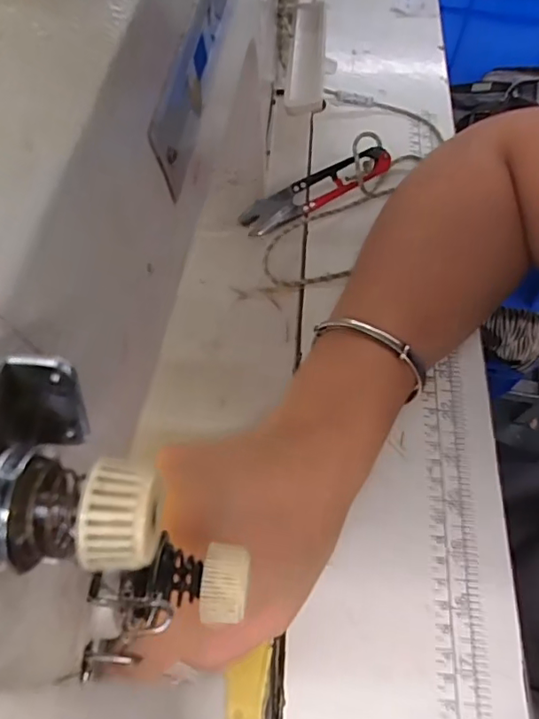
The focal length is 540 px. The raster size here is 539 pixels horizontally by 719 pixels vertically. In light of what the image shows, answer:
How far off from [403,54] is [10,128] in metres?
0.582

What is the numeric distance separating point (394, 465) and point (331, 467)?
70 millimetres

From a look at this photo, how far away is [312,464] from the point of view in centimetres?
23.9

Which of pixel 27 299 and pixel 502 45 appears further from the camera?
pixel 502 45

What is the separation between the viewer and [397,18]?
0.500 meters

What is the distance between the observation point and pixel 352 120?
16.30 inches

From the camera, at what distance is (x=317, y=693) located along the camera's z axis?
251mm

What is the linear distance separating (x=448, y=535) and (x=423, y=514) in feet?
0.051

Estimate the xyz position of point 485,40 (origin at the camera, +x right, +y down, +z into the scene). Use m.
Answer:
(0.276, -0.408, 0.674)

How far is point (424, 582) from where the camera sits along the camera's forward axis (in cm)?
27.1

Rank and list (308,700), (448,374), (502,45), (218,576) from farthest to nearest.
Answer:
1. (502,45)
2. (448,374)
3. (308,700)
4. (218,576)

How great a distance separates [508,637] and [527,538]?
0.200 m

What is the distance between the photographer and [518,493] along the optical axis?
434 millimetres

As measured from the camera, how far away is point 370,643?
0.855 feet

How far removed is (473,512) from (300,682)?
4.68 inches

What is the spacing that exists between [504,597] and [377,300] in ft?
0.523

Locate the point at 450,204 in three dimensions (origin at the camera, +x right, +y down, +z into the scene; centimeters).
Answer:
(9.7, -8.3, 28.6)

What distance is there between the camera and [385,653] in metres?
0.258

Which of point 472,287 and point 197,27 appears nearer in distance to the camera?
point 197,27

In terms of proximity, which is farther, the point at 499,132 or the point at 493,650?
the point at 499,132

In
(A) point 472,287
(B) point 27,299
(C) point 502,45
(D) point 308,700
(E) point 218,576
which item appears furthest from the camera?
(C) point 502,45

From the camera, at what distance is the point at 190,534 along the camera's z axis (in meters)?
0.207

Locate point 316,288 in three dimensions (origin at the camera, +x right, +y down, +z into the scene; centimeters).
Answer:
(3.1, -4.6, 34.9)
